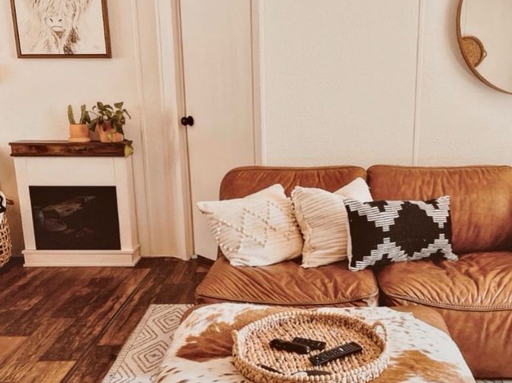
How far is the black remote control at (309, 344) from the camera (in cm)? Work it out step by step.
Edges: (292, 340), (325, 347)
Actual size parallel to the image plane ≈ 10.2 cm
Size in the image = √((325 − 292)² + (347 − 340)²) = 34 px
Focal length ≈ 570 px
Distance = focal length × actual size / size in the image = 570 × 10.2 / 34 = 171.0 cm
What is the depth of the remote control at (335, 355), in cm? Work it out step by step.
Edges: (310, 363), (360, 345)
Actual size parallel to the image plane ≈ 15.3 cm
Size in the image = √((360 − 310)² + (363 − 345)²) = 53 px
Distance = focal length × actual size / size in the image = 570 × 15.3 / 53 = 164.5 cm
